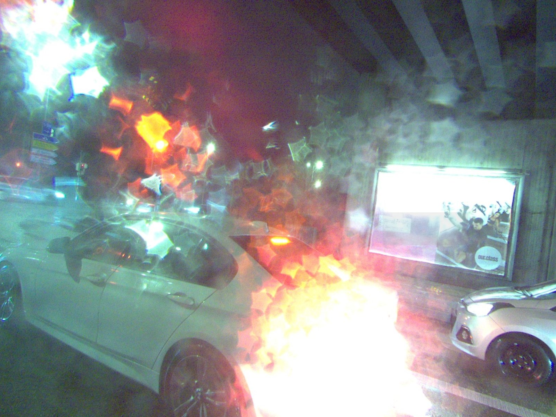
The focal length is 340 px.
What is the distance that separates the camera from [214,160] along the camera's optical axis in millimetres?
74817

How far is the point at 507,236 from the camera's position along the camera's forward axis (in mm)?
9175

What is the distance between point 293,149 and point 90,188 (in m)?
31.0

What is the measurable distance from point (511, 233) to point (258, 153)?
73.6 feet

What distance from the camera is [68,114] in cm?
2511

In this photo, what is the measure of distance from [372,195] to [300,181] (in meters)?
26.9

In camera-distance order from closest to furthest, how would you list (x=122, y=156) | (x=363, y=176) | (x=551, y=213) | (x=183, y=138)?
(x=551, y=213) < (x=363, y=176) < (x=122, y=156) < (x=183, y=138)

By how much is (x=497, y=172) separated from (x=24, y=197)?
24.7 metres

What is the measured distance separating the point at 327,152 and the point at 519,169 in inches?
1119

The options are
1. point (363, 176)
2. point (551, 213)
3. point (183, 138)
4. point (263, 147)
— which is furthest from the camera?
point (183, 138)

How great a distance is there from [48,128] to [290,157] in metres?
21.6

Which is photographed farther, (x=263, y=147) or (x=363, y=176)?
(x=263, y=147)

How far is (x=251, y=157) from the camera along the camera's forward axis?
28.9 metres

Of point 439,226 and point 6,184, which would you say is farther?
point 6,184

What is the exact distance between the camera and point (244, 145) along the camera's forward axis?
96.4 feet

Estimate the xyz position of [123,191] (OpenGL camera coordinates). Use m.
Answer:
(-24.43, 2.50, -54.01)

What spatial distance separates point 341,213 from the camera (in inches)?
585

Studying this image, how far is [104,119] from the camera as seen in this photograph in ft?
182

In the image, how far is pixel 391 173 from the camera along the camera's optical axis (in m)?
10.7

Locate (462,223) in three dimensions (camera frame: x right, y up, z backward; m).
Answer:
(5.16, -0.41, -9.70)

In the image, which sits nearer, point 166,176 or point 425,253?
point 425,253

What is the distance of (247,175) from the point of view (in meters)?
29.8

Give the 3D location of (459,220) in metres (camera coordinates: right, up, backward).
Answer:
(5.09, -0.34, -9.72)
